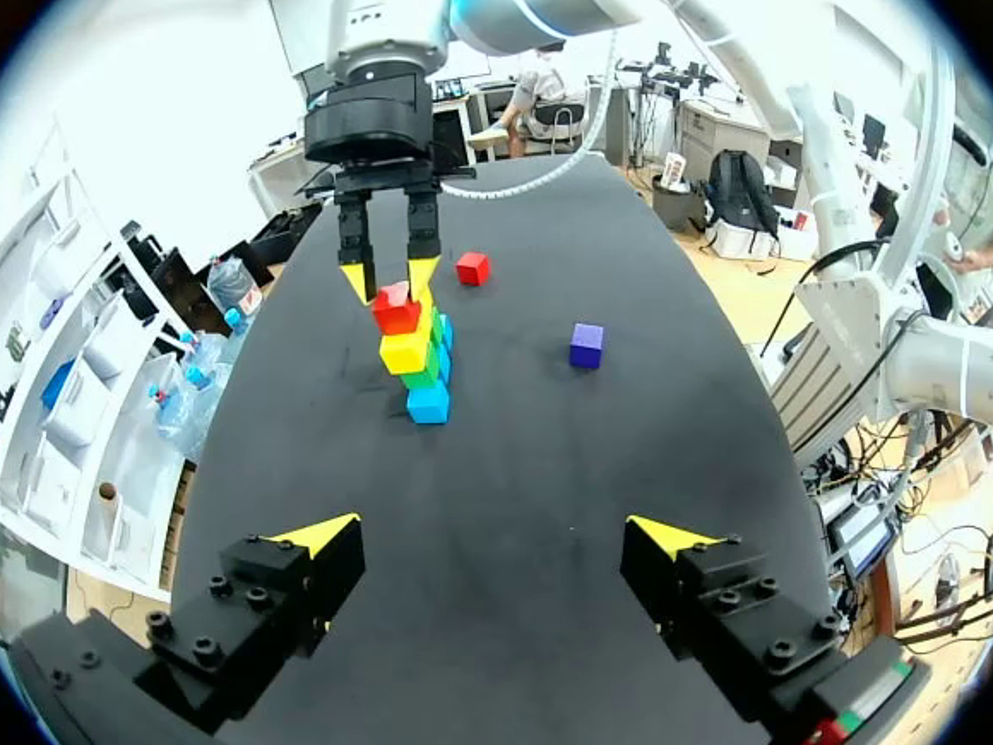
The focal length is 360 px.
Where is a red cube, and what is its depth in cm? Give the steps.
Position in the image: (396, 312)
Edge pixels: (373, 316), (418, 303)
Apparent size = sqrt((418 - 373)**2 + (316 - 303)**2) = 47 px
Actual size ~ 3.7 cm
Distance from the camera = focal length * actual size / apparent size = 360 * 3.7 / 47 = 28.3 cm
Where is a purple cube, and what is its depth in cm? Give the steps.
Position in the image: (586, 346)
Edge pixels: (585, 367), (588, 324)
Apparent size = sqrt((588 - 585)**2 + (367 - 324)**2) = 43 px
Actual size ~ 4.2 cm
Distance from the camera = focal length * actual size / apparent size = 360 * 4.2 / 43 = 35.2 cm
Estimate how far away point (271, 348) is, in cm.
45.1
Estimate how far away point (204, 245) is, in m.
1.808
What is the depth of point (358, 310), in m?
0.462
